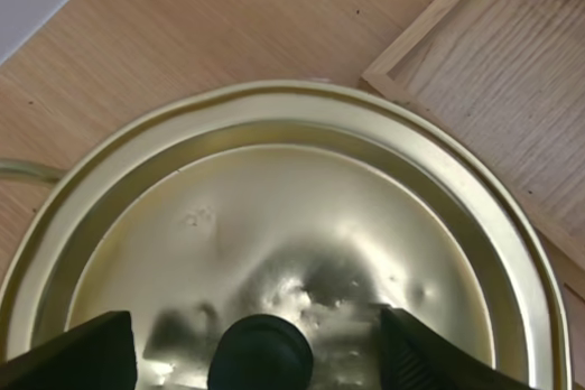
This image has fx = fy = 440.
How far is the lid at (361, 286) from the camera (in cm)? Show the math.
Real size ≈ 16.6 cm
Edges: (2, 288), (556, 285)
Size in pixels = √((556 − 2)² + (288 − 285)²) = 554 px
Depth = focal length × real size / size in pixels = 440 × 16.6 / 554 = 13.2 cm
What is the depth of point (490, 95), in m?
0.202
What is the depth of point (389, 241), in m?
0.131
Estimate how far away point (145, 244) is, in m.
0.138
